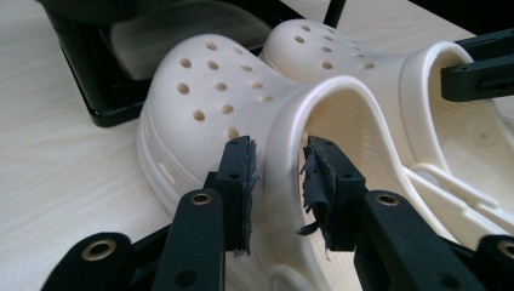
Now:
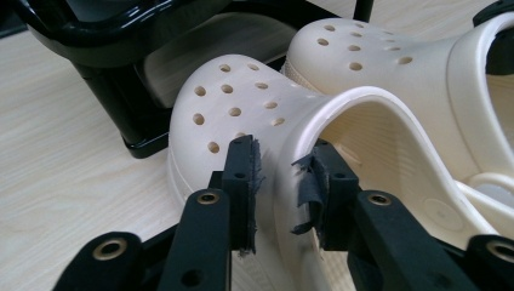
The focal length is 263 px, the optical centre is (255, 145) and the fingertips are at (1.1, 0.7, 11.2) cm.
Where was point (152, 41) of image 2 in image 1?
[138, 6]
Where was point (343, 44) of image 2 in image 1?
[317, 44]
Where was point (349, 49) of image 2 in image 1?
[322, 49]
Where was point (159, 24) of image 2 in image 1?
out of view
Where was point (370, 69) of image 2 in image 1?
[339, 69]
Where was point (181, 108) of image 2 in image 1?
[164, 76]
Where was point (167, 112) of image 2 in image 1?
[137, 83]
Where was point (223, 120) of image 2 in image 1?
[209, 93]
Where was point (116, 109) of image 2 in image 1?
[87, 70]
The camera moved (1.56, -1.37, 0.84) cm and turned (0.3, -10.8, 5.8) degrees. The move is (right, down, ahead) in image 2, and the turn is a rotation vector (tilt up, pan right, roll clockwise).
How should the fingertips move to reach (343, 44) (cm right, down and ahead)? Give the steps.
Match in image 1: (317, 44)
Lens distortion: small
Corrected for the turn = (317, 44) rotated by (-0.3, 10.8, -5.8) degrees = (361, 31)
Disparity in x = 361 − 343 = 18 px
Pixels from centre = 361 − 255 = 106 px
Depth = (focal length × move right − pixels from centre × move ahead) / disparity = (263 × 1.56 − 106 × 0.84) / 18 = (410.28 − 89.04) / 18 = 321.24 / 18 = 17.8 cm
Right of the camera = (x − centre x) × depth / focal length = (343 − 255) × 17.8 / 263 = 6.0 cm
Down from the camera = (y − centre y) × depth / focal length = (44 − 145) × 17.8 / 263 = -6.8 cm
Offset = (right, down, depth) − fingertips = (6.0, -6.8, 17.8) − (1.1, 0.7, 11.2) = (4.9, -7.5, 6.6) cm
Between the fingers? no
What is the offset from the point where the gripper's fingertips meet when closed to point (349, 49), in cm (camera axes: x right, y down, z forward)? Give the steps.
Match in image 1: (322, 49)
Lens distortion: small
Corrected for the turn = (322, 49) rotated by (-0.3, 10.8, -5.8) degrees = (367, 35)
Disparity in x = 367 − 349 = 18 px
Pixels from centre = 367 − 255 = 112 px
Depth = (focal length × move right − pixels from centre × move ahead) / disparity = (263 × 1.56 − 112 × 0.84) / 18 = (410.28 − 94.08) / 18 = 316.2 / 18 = 17.6 cm
Right of the camera = (x − centre x) × depth / focal length = (349 − 255) × 17.6 / 263 = 6.3 cm
Down from the camera = (y − centre y) × depth / focal length = (49 − 145) × 17.6 / 263 = -6.4 cm
Offset = (right, down, depth) − fingertips = (6.3, -6.4, 17.6) − (1.1, 0.7, 11.2) = (5.2, -7.1, 6.4) cm
Between the fingers? no
